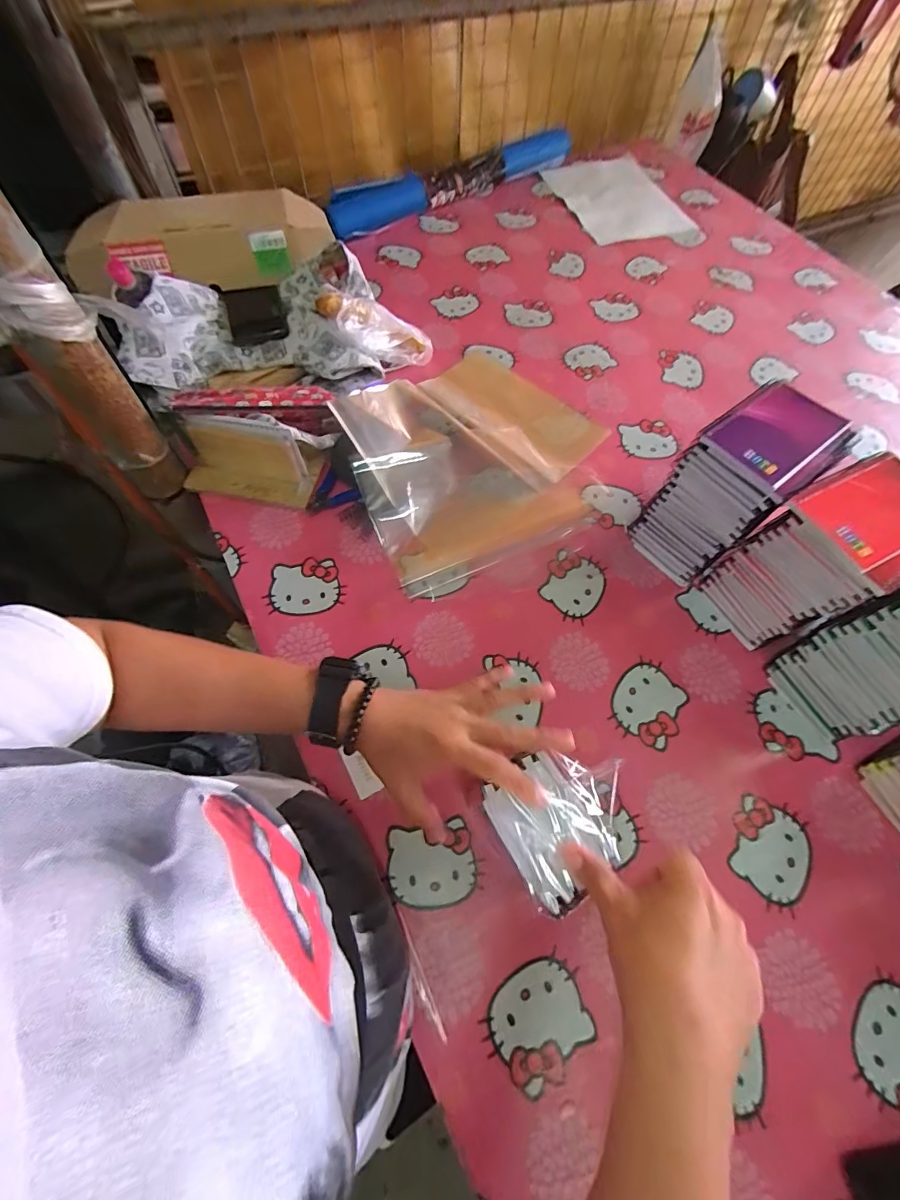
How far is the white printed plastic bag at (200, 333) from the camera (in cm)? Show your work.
Edge pixels: (116, 299), (365, 281)
Real size ≈ 35.6 cm
Size in pixels = sqrt((365 - 116)^2 + (299 - 281)^2) = 250 px
Focal length ≈ 460 px
Depth = focal length * real size / size in pixels = 460 * 35.6 / 250 = 65.5 cm
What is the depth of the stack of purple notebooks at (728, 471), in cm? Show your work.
Edge pixels: (640, 553), (821, 404)
Real size ≈ 26.0 cm
Size in pixels = sqrt((821 - 640)^2 + (553 - 404)^2) = 234 px
Depth = focal length * real size / size in pixels = 460 * 26.0 / 234 = 51.1 cm
